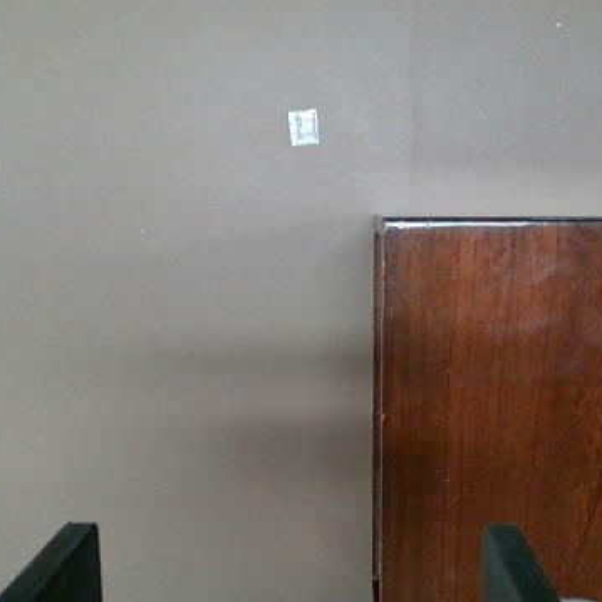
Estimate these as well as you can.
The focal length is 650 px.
Prompt: Tell me the along-axis distance from the gripper's tips to the box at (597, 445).
a: 96 cm b: 44 cm c: 20 cm
Response: c

Prompt: What's the sideways correction so the jaws line up with the box?
a: right by 16 cm b: left by 16 cm
Response: a

